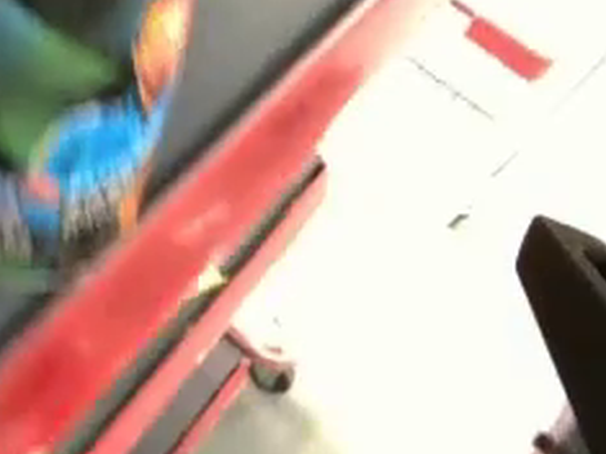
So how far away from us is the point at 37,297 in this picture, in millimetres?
234 millimetres.
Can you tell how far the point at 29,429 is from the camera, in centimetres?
23.4 centimetres.
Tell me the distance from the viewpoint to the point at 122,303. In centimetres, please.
25.8 centimetres.
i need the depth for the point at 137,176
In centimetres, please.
22.9 centimetres.
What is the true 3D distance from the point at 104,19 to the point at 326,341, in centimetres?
130.4 centimetres.
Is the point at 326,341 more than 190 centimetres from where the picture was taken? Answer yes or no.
No.
